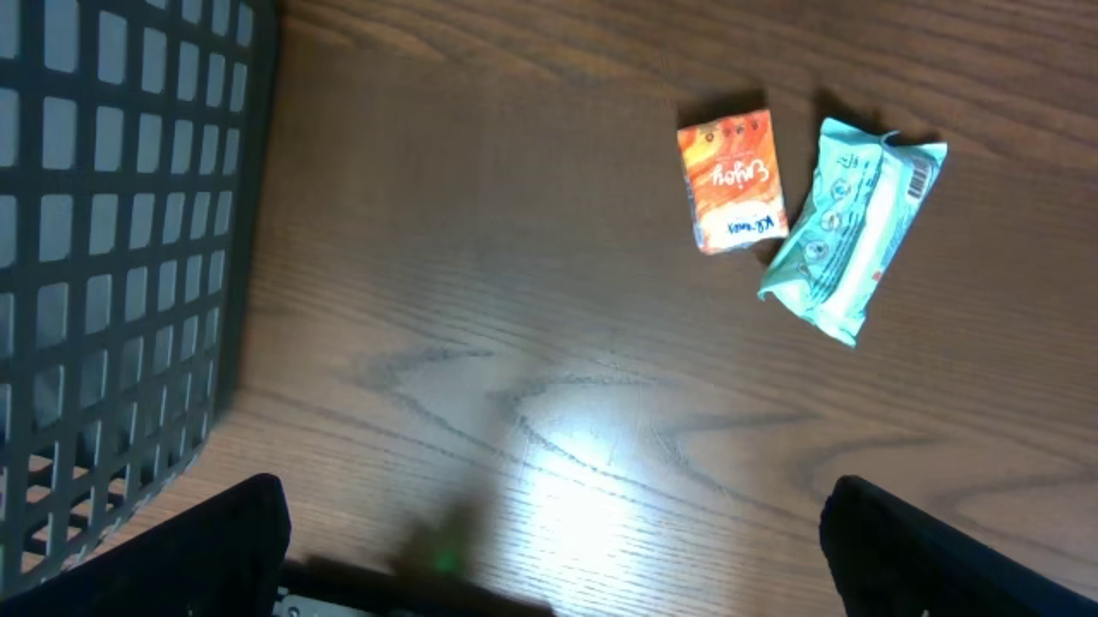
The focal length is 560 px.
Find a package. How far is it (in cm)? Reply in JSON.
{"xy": [875, 179], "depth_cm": 32.0}
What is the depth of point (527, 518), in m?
0.406
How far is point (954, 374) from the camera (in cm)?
35.9
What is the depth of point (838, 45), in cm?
32.9
